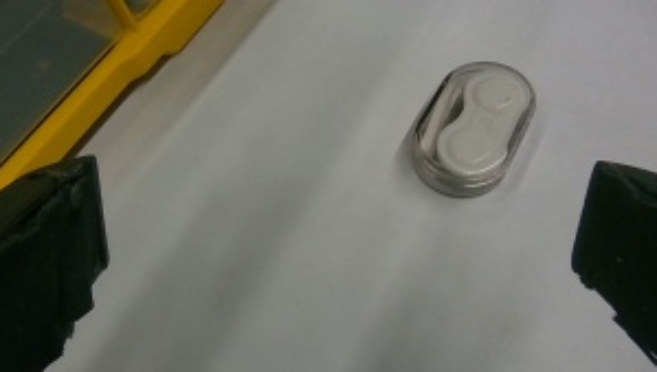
What distance separates the spot at (321,280) from the spot at (594,232)? (in centimetres)
Answer: 12.3
What distance separates the spot at (541,252) from the spot at (379,243)? (in centimetres)
Answer: 6.3
What distance separates the spot at (128,166) from the spot at (409,192)? (in centimetres)
Answer: 13.9
At what distance from the camera does the spot at (379,243) appear? (in centimetres)
Answer: 20.3
Depth-wise, how much farther is the spot at (212,9) than the spot at (541,252)? (in centimetres)
Answer: 8.6
I'd like the distance from the camera to the spot at (594,232). (in centimetres)
Answer: 8.9
The spot at (321,280) or the spot at (128,166): which one is farther away from the camera?
Answer: spot at (128,166)
